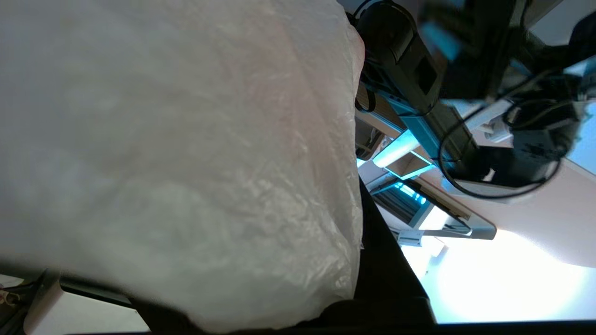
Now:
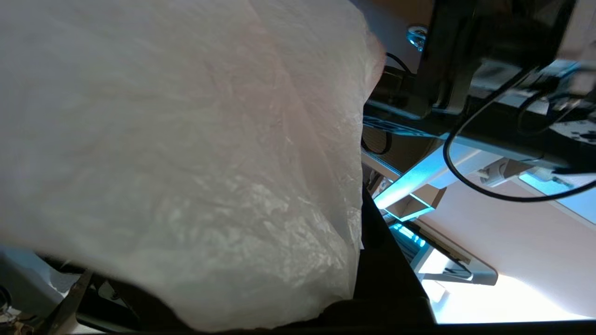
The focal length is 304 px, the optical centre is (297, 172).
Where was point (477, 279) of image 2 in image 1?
[476, 234]
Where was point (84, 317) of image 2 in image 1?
[69, 285]
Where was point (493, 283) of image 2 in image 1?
[492, 237]
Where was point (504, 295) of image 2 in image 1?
[502, 249]
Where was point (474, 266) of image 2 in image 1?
[474, 222]
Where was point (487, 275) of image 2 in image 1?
[486, 230]
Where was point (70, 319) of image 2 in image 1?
[54, 286]
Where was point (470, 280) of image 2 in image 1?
[469, 235]
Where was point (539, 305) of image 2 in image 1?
[535, 257]
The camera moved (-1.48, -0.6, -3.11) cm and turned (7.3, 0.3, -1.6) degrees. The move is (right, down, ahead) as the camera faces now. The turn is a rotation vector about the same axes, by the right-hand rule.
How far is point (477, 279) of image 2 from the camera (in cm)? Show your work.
Same point in image 1: (476, 234)
Lens distortion: small
Corrected for the turn = (476, 234) rotated by (-7.3, -0.3, 1.6) degrees = (478, 281)
Parallax in y = 281 - 279 = 2 px, too small to triangulate
Depth: about 185.5 cm
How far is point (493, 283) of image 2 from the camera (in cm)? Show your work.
Same point in image 1: (492, 237)
Lens distortion: small
Corrected for the turn = (492, 237) rotated by (-7.3, -0.3, 1.6) degrees = (495, 284)
Parallax in x = 495 - 493 = 2 px, too small to triangulate
Depth: about 176.5 cm
